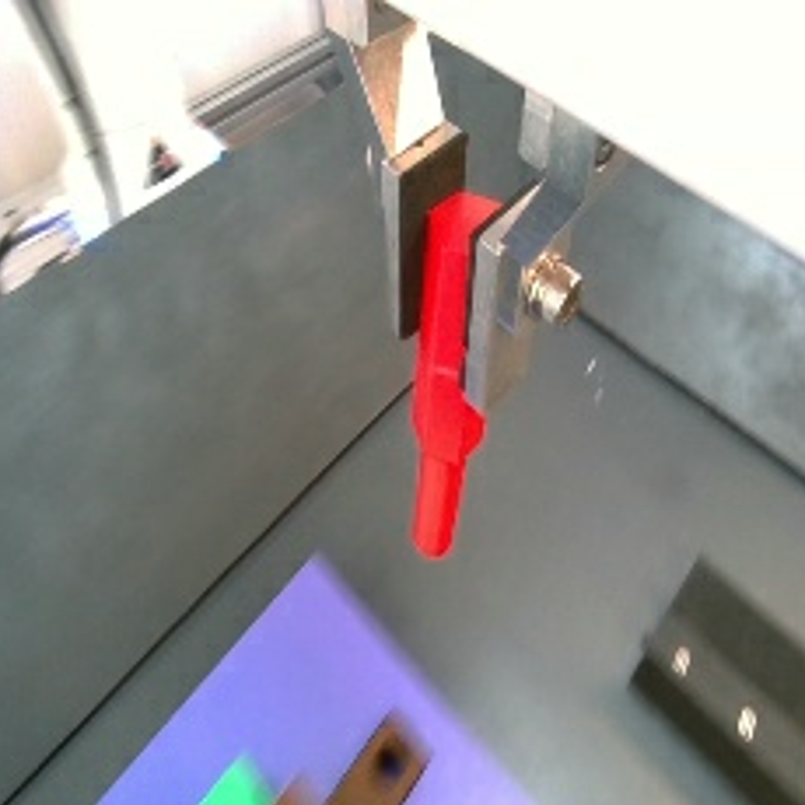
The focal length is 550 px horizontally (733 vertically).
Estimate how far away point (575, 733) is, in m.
0.39
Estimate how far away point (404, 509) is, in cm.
47.4
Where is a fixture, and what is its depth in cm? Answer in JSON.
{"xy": [743, 687], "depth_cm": 39.7}
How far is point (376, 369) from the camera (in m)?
0.51
